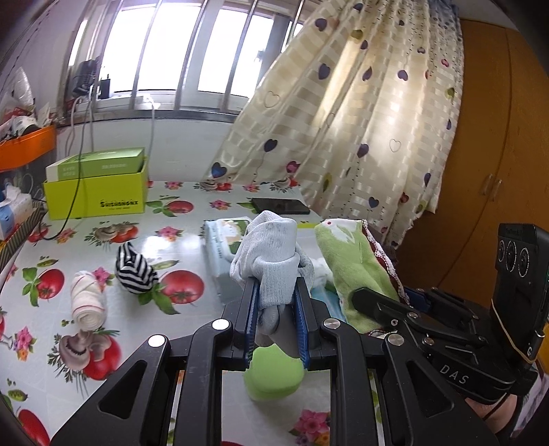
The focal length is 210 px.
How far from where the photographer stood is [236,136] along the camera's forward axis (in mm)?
560

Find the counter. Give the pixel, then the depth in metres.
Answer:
(192, 247), 0.362 metres

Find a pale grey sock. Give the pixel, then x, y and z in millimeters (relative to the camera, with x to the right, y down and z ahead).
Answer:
(271, 254), at (-1, 13, 118)

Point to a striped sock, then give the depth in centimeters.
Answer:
(136, 271), 23.8 centimeters

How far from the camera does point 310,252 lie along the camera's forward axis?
43.4cm

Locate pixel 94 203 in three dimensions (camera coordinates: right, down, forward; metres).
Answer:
(-0.391, -0.058, 0.338)

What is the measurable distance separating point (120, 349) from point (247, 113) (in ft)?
1.992

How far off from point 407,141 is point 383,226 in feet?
1.312

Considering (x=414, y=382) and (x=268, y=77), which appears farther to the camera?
(x=268, y=77)

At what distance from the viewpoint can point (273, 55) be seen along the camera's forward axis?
536 millimetres

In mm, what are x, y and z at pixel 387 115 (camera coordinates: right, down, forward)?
(440, -439, 634)

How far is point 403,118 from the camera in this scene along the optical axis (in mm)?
603

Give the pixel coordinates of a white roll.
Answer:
(86, 302)

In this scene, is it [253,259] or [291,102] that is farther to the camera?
[291,102]

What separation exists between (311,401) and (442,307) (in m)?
0.172

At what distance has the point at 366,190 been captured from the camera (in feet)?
2.664

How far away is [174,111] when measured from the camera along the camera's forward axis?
0.479 meters

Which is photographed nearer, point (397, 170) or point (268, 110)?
point (268, 110)

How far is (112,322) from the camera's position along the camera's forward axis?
193mm

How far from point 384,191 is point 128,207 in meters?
0.888

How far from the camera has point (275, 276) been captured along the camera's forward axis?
0.357ft
